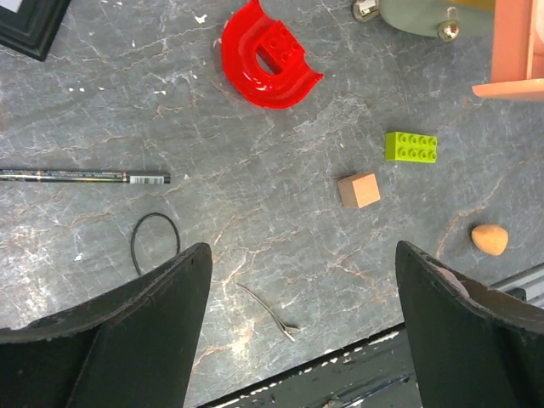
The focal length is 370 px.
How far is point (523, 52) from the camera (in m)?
0.24
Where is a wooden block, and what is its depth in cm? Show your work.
Location: (359, 189)
Opposite edges: (340, 195), (377, 185)
Apparent size = √((377 - 340)² + (195 - 185)²) = 38 px
Physical size ≈ 4.1 cm
Distance from the camera = focal length · physical size / apparent size = 370 · 4.1 / 38 = 39.9 cm
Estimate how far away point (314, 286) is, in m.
0.39
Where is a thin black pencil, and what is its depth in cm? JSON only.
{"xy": [59, 176], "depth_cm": 27.6}
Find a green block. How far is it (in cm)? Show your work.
Location: (410, 146)
Opposite edges: (409, 161), (411, 132)
Apparent size = √((411 - 409)² + (161 - 132)²) = 29 px
Physical size ≈ 3.3 cm
Distance from the camera = focal length · physical size / apparent size = 370 · 3.3 / 29 = 42.1 cm
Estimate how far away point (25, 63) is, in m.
0.27
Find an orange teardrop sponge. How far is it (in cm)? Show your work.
Location: (490, 240)
Opposite edges: (469, 231), (507, 244)
Apparent size = √((507 - 469)² + (244 - 231)²) = 40 px
Physical size ≈ 5.0 cm
Distance from the camera = focal length · physical size / apparent size = 370 · 5.0 / 40 = 46.2 cm
